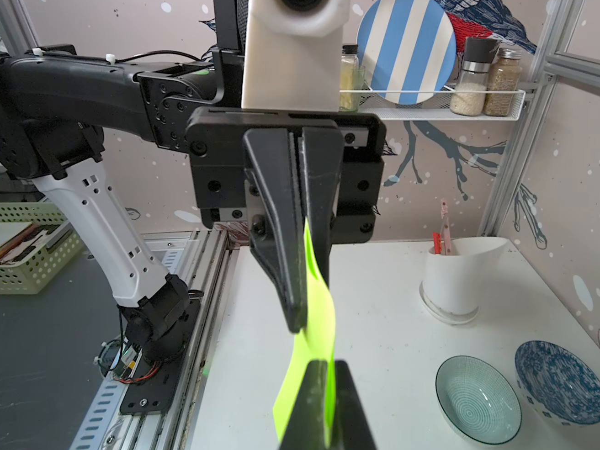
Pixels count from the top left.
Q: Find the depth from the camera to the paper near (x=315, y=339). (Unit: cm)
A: 8.9
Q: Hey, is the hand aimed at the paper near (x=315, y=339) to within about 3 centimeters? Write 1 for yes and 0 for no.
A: 1
